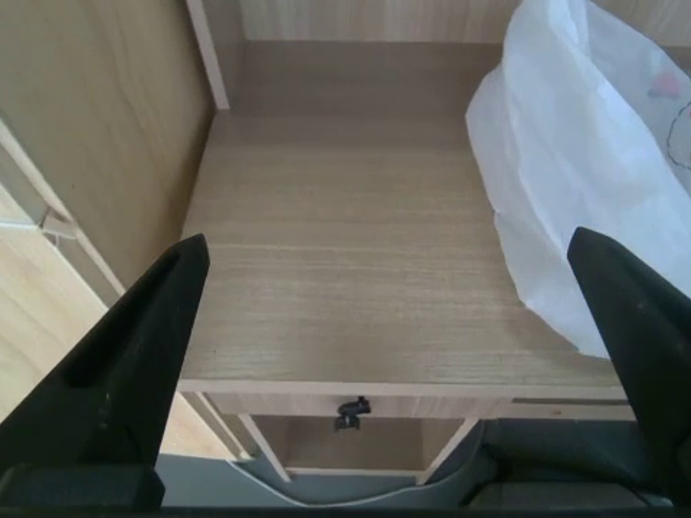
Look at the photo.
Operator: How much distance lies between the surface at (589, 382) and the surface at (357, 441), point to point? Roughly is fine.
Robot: Approximately 24 inches.
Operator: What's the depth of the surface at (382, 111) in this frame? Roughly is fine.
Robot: Approximately 22 inches.
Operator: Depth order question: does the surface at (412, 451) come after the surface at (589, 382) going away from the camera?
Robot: Yep.
